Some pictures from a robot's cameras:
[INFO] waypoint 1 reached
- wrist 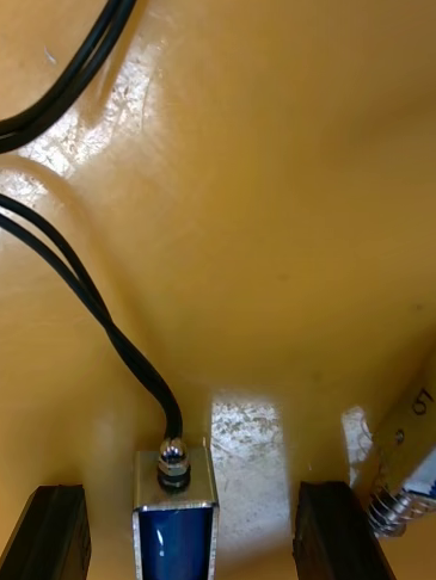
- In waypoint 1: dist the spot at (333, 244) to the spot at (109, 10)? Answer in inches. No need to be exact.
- around 2 inches
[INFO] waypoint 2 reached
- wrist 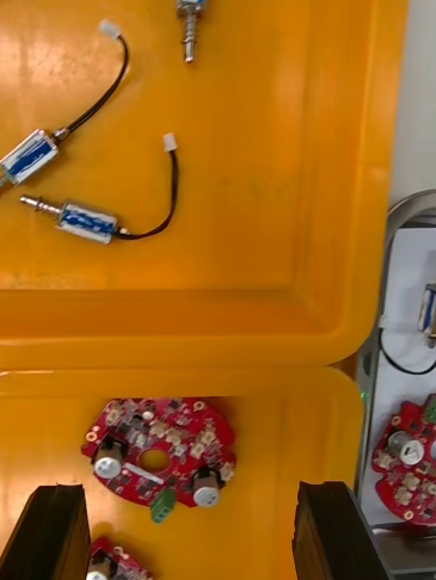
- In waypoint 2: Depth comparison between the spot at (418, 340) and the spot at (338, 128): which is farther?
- the spot at (418, 340)
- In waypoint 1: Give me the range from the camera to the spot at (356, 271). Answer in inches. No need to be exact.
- around 3 inches
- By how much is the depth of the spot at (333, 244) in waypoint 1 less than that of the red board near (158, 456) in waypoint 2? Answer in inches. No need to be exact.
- 9 inches
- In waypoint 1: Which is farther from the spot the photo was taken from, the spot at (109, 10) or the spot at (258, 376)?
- the spot at (258, 376)
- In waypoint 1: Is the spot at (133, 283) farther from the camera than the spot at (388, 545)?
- nope
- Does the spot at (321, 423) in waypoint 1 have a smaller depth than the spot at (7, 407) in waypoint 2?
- yep
